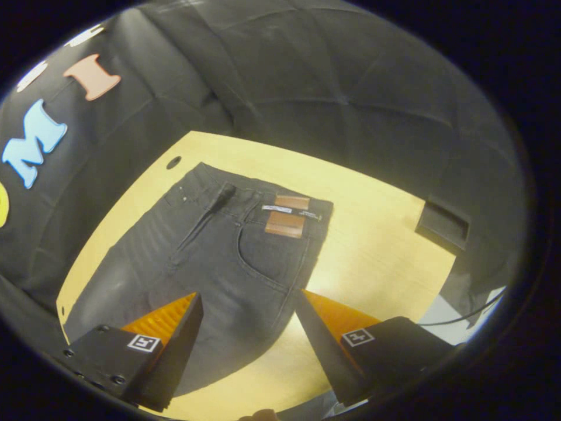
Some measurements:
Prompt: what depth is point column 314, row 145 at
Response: It's about 62.4 cm away.

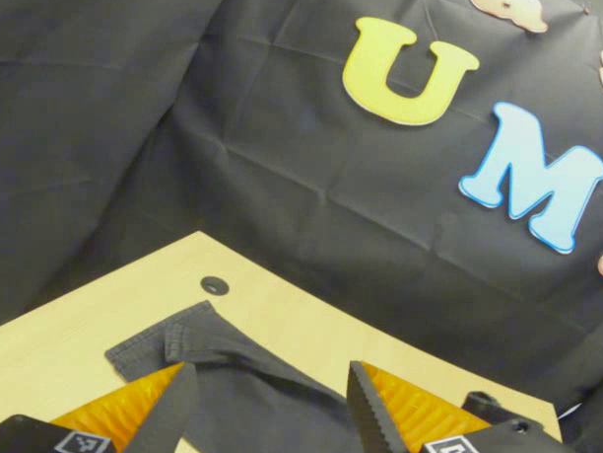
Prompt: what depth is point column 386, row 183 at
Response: It's about 67.1 cm away.

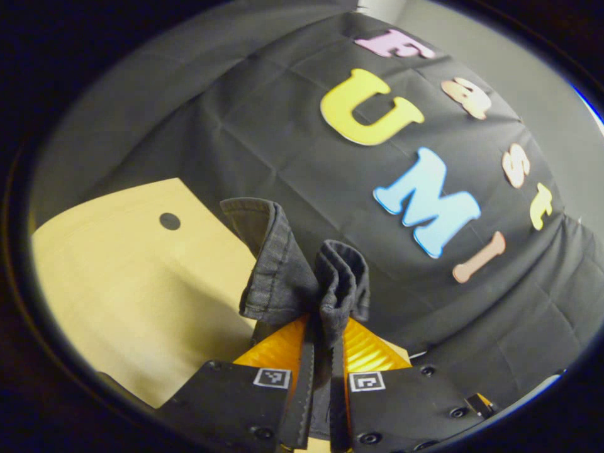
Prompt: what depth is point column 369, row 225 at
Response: It's about 56.1 cm away.

